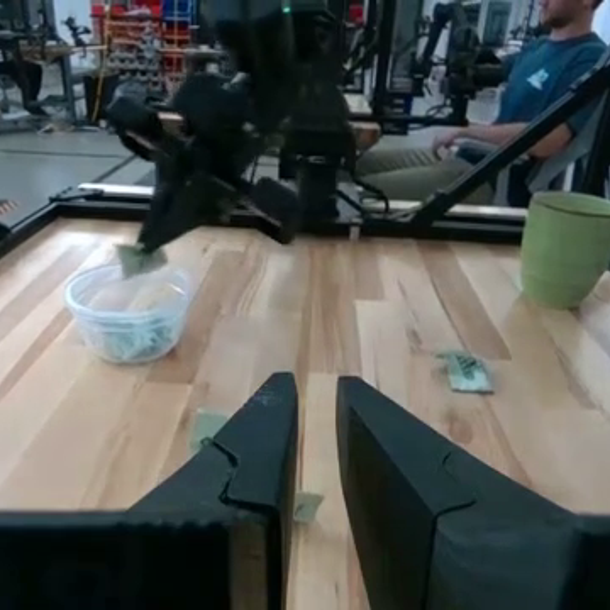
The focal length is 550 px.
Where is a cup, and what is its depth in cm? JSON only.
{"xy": [575, 227], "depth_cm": 52.2}
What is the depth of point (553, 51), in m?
1.48
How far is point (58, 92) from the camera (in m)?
4.83
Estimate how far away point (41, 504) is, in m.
0.31
